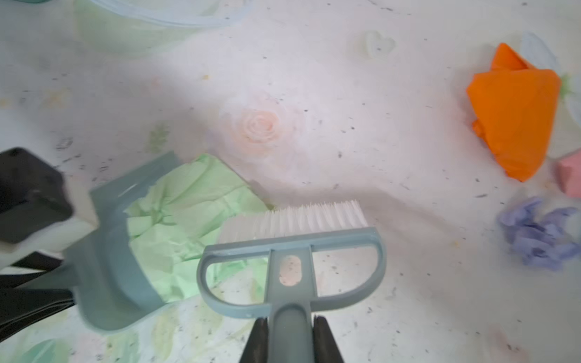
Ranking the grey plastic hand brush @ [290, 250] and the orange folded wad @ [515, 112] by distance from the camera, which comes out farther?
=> the orange folded wad
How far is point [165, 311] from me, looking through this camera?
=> 20.6 centimetres
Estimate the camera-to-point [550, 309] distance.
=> 18.9 centimetres
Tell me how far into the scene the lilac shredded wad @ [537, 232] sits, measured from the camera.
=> 18.5 centimetres
